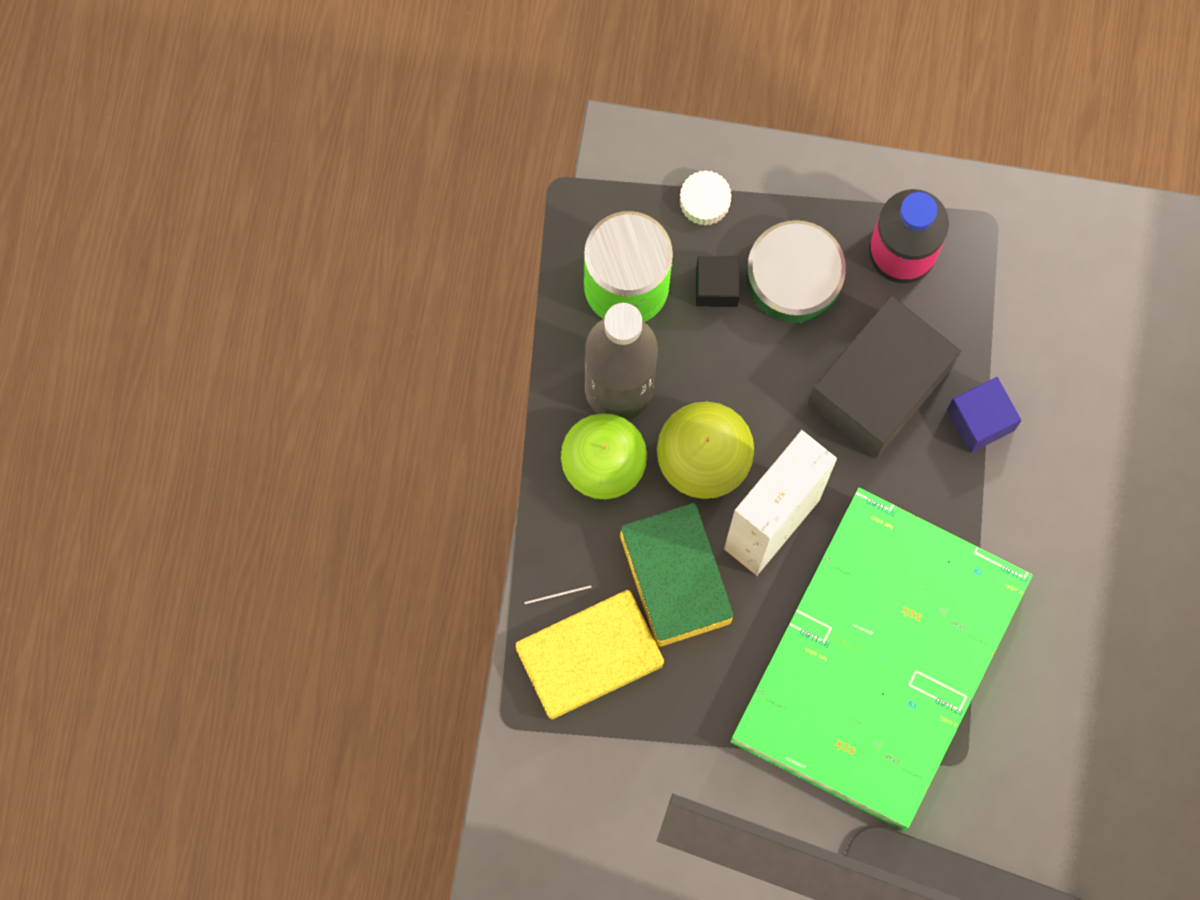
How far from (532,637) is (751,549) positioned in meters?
0.20

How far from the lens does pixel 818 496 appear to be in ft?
8.42

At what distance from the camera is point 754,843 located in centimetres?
214.8

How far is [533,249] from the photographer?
3563mm

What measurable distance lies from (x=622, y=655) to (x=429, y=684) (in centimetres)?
93.2

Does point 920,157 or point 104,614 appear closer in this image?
point 920,157

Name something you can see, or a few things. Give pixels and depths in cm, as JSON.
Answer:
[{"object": "cap", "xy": [705, 198], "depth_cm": 264.7}, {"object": "book", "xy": [881, 659], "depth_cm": 254.8}]

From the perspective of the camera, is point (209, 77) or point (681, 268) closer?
point (681, 268)

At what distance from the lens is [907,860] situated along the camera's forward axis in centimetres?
253.9

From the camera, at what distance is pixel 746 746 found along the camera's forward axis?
8.397 ft

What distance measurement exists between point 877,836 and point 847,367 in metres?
0.40

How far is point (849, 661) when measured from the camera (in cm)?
254.8

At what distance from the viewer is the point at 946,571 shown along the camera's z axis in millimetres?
2564

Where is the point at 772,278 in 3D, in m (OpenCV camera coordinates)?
(0.149, -0.148, 2.616)

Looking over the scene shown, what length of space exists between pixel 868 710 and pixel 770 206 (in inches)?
18.03

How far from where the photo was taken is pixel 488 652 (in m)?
3.46

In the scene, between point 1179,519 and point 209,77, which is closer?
point 1179,519

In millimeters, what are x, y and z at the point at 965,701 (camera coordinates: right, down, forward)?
(307, 212, 2542)
